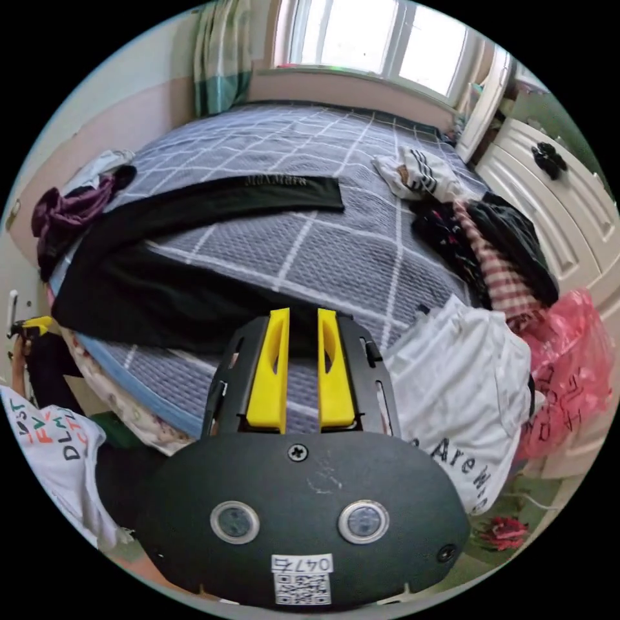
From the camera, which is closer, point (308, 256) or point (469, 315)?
point (469, 315)

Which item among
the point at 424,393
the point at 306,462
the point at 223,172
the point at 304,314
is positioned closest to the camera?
the point at 306,462

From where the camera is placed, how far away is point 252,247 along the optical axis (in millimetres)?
318

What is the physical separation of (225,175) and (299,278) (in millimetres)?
446

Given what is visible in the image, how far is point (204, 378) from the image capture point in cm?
23.2

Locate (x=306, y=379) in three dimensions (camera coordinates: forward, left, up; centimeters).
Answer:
(24.7, 0.2, -9.0)

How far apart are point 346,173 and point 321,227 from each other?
0.263 meters

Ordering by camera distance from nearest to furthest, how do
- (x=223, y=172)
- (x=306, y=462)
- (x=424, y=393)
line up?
(x=306, y=462), (x=424, y=393), (x=223, y=172)

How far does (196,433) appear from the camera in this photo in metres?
0.203

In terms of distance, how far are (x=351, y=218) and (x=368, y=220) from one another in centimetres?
3.8

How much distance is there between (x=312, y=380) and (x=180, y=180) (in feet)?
2.345

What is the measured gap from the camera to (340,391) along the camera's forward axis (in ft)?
0.231

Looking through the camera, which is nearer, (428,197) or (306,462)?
(306,462)

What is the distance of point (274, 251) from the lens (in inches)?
12.49

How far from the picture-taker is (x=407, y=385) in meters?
0.193

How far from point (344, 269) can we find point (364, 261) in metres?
0.046

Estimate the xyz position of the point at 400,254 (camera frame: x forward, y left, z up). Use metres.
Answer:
(0.321, -0.181, 0.118)

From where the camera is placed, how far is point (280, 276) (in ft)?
0.989

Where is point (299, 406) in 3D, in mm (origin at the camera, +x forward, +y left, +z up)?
(232, 12, -125)

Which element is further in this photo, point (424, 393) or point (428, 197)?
point (428, 197)

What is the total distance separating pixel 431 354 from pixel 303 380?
0.177 meters

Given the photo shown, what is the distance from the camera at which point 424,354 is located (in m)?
0.202

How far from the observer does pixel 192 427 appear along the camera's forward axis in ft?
0.671
